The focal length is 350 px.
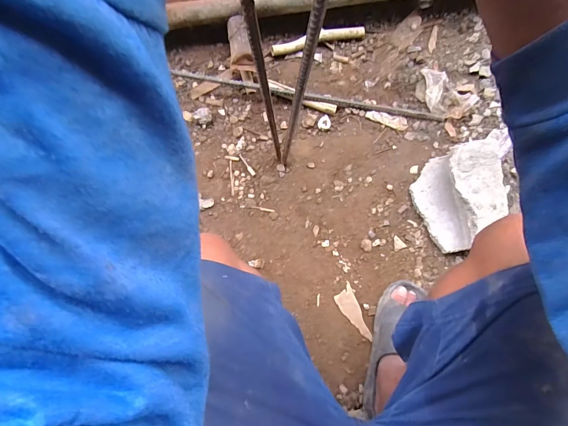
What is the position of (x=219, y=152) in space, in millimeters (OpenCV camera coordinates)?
(-143, -133, 759)

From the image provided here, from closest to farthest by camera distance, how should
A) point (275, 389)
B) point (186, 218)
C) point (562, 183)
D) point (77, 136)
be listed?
point (77, 136), point (186, 218), point (562, 183), point (275, 389)

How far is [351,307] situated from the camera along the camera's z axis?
70.0 centimetres

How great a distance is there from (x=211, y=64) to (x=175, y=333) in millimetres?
782

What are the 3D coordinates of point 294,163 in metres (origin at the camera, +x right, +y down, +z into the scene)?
(0.022, -0.108, 0.741)

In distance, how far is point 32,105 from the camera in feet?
0.274

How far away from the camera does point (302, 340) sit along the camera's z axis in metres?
0.458

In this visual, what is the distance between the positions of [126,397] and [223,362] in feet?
0.907

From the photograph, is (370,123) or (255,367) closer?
(255,367)

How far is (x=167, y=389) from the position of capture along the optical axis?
0.424 feet

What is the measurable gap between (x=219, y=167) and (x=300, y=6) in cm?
39.1

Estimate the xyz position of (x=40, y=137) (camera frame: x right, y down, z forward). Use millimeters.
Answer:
(-61, -19, 86)

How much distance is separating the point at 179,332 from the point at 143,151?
7.2 centimetres

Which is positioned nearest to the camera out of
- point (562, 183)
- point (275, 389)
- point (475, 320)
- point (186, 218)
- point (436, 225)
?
point (186, 218)

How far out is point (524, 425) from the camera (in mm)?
289

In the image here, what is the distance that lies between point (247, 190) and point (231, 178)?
0.045 m

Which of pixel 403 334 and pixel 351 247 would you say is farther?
pixel 351 247

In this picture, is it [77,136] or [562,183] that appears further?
[562,183]

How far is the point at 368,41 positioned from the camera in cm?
80.7

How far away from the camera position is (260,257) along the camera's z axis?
2.375ft

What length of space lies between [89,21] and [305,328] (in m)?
0.687

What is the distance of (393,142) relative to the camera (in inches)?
29.70

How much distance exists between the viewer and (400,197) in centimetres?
72.6
